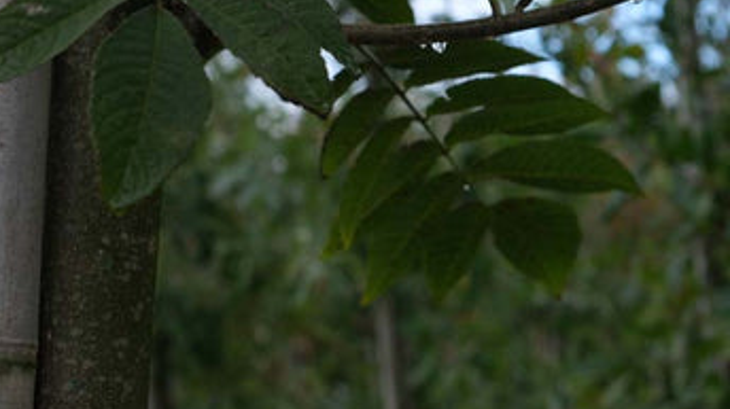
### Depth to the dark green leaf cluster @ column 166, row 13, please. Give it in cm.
about 124 cm

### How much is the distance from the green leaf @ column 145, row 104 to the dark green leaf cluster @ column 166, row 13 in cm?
about 7 cm

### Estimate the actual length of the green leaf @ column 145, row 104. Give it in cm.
about 10 cm

